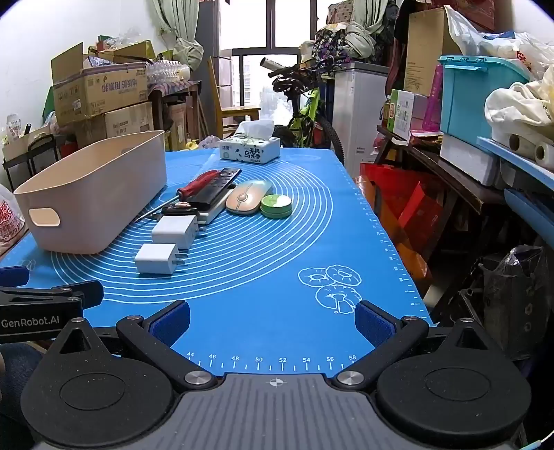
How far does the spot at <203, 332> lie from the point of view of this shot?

~21.9 cm

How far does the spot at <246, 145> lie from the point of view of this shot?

~58.9 cm

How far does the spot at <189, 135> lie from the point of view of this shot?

~183.3 cm

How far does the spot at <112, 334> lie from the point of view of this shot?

~7.6 cm

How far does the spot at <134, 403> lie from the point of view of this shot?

~4.3 cm

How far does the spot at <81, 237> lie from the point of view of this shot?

~28.0 cm

